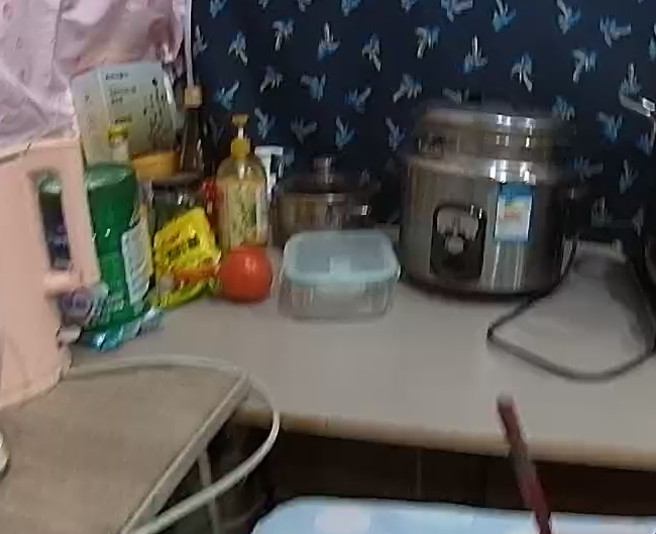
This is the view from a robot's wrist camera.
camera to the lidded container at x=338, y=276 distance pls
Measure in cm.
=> The camera is 77.3 cm from the lidded container at x=338, y=276.
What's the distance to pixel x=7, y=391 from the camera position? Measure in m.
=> Roughly 0.570 m.
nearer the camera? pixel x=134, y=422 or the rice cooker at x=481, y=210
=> I'd say pixel x=134, y=422.
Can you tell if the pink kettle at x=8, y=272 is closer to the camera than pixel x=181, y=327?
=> Yes.
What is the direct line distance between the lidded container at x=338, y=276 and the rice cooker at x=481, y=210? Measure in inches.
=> Roughly 7.9 in.
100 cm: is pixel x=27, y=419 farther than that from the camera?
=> No.
